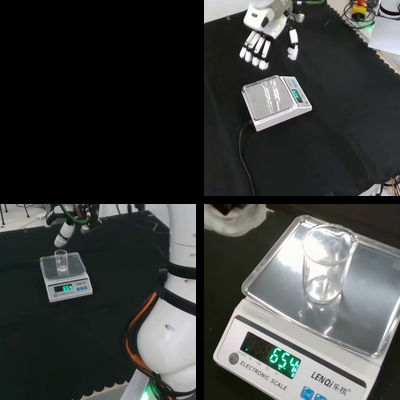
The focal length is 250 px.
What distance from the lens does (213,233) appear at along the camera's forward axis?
46.2 cm

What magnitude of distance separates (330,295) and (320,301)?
0.051ft

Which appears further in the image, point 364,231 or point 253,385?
point 364,231

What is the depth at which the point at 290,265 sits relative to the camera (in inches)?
13.01

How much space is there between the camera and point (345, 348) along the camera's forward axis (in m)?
0.280

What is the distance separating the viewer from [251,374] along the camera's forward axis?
307 mm

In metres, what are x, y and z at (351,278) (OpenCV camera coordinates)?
(0.064, -0.030, 0.324)

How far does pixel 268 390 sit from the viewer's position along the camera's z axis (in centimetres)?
30.0

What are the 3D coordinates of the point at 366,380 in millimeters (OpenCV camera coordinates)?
(71, 86, 277)

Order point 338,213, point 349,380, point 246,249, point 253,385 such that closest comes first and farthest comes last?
point 349,380 → point 253,385 → point 246,249 → point 338,213

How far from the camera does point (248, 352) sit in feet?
1.021

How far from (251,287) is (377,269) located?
164mm

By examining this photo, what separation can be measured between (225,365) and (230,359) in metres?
0.010

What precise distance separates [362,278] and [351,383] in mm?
130

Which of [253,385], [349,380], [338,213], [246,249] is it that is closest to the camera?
[349,380]

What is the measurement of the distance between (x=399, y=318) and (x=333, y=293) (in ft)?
0.264

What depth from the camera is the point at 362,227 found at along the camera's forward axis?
47.3 cm

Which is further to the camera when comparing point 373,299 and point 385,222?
point 385,222

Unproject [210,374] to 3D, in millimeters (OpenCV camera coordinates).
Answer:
(-121, 97, 330)

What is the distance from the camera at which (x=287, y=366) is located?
298mm

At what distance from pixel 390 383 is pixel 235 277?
281mm

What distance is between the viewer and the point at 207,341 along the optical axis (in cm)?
35.5
